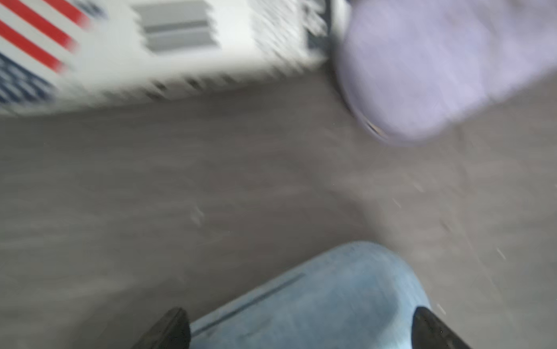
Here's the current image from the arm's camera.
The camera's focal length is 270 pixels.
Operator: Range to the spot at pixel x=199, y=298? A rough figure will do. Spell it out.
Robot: five inches
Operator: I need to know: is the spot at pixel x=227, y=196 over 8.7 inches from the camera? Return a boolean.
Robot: false
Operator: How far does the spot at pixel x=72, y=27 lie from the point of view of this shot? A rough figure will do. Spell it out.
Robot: four inches
